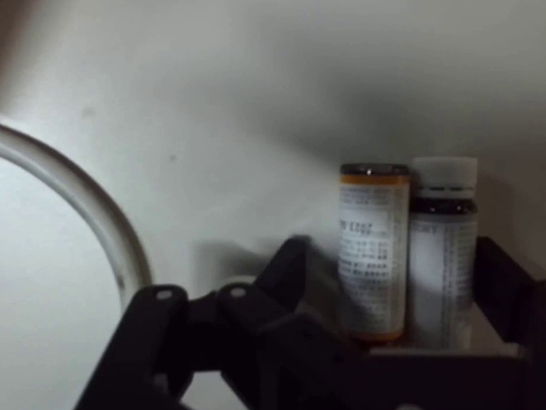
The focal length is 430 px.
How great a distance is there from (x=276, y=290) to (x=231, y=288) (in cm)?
1.7

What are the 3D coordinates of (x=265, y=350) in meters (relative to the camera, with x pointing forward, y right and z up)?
(0.093, -0.002, -0.031)

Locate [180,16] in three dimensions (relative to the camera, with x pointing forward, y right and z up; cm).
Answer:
(14.7, -3.1, 6.3)

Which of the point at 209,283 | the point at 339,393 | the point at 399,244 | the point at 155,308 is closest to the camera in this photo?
the point at 339,393

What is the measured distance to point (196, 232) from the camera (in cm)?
15.7

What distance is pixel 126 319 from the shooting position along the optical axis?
0.106 m

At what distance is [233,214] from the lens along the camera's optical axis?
0.157 metres

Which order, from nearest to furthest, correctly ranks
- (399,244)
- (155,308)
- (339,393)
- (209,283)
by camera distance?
(339,393), (155,308), (399,244), (209,283)

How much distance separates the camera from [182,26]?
0.148m

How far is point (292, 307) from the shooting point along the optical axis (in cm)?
14.5

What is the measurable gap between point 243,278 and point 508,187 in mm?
108

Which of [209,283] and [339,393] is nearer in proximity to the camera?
[339,393]

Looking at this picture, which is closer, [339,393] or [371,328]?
[339,393]

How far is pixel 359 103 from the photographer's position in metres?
0.155

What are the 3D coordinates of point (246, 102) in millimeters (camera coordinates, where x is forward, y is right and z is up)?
(152, -9, 36)

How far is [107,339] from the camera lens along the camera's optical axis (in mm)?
159

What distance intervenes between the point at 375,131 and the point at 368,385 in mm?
104

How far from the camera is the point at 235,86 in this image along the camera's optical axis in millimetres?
152

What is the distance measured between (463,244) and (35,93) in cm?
14.9

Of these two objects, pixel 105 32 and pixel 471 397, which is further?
pixel 105 32

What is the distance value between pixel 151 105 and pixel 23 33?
0.144 ft

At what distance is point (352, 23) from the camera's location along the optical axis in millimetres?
151

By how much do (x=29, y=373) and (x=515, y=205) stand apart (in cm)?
19.1
